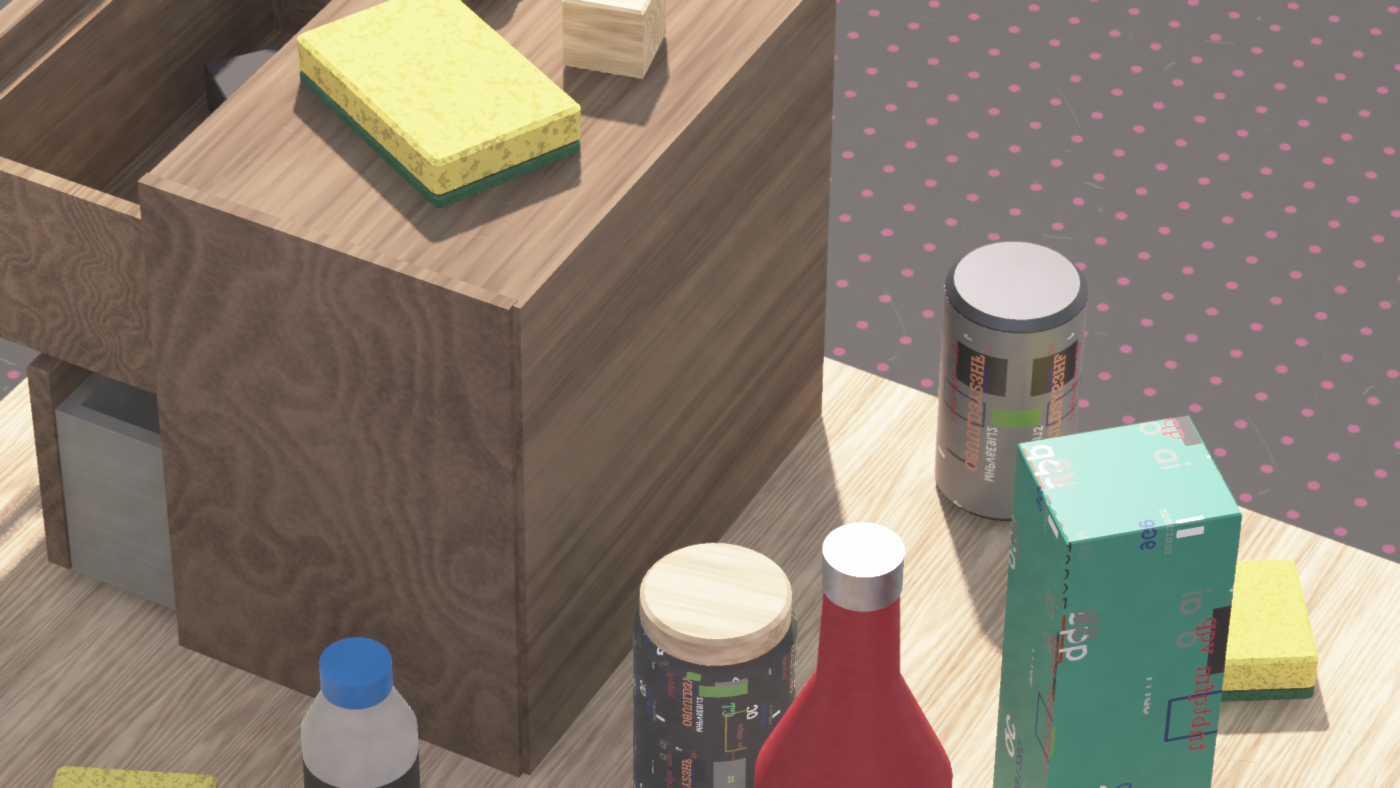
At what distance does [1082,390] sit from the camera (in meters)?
3.375

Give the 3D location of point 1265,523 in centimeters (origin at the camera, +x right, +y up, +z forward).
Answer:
(26.8, -6.1, 209.5)

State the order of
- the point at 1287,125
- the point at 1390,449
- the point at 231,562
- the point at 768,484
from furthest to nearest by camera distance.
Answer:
the point at 1287,125 → the point at 1390,449 → the point at 768,484 → the point at 231,562

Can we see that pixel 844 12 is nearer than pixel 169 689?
No

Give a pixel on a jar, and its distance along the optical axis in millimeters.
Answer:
[710, 666], 1822 millimeters

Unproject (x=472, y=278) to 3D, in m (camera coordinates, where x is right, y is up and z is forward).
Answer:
(-0.093, 0.047, 1.806)

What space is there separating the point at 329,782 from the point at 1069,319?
417 mm

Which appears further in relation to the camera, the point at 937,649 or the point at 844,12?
the point at 844,12

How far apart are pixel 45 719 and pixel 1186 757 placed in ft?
1.680

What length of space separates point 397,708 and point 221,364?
0.171 meters

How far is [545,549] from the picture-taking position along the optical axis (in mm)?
1894

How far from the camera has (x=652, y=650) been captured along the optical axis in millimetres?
1832

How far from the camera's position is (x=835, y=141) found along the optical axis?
3618 mm

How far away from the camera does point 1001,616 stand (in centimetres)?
204.3

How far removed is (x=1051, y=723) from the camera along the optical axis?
1.834m

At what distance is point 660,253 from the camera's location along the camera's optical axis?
1.906 m

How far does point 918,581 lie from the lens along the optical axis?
2.061 metres

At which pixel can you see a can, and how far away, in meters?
(1005, 368), 2.030 meters

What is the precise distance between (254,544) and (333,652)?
13.0 cm
